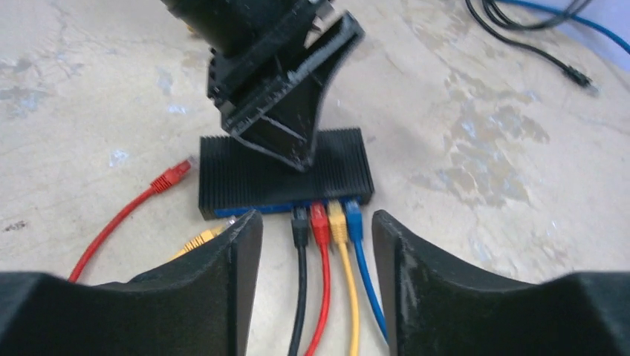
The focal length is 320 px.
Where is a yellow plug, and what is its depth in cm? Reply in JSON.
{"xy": [335, 211], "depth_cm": 26.2}
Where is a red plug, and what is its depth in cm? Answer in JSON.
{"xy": [320, 228], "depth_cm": 25.5}
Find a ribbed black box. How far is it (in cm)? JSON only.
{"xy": [248, 182], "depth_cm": 25.8}
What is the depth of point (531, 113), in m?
0.36
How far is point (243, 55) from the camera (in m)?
0.18
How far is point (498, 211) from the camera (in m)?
0.30
